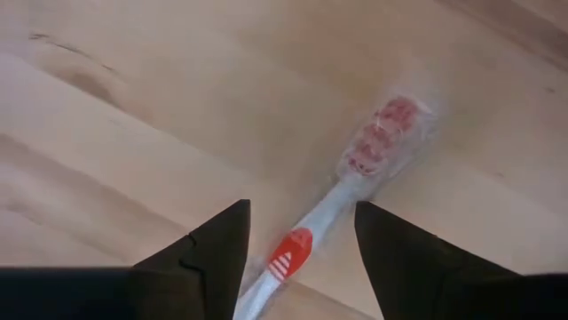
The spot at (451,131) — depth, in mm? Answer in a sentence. Looking through the camera, the spot at (451,131) is about 102 mm away.
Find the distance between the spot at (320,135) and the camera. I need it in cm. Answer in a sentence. The range from the camera to the spot at (320,135) is 11.2 cm.
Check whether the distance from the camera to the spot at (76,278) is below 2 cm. no
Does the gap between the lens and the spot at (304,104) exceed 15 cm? no
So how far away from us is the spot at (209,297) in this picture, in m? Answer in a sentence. The z-distance from the camera to the spot at (209,297) is 0.064 m.
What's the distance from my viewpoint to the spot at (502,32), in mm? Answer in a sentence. Seen from the camera, the spot at (502,32) lies at a depth of 87 mm.
